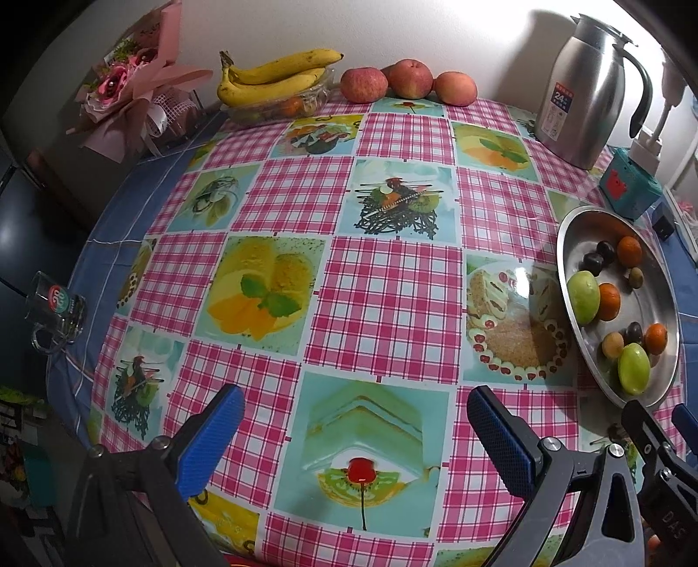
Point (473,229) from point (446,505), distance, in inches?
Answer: Best guess: 10 in.
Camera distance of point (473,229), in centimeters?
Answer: Somewhere near 24 cm.
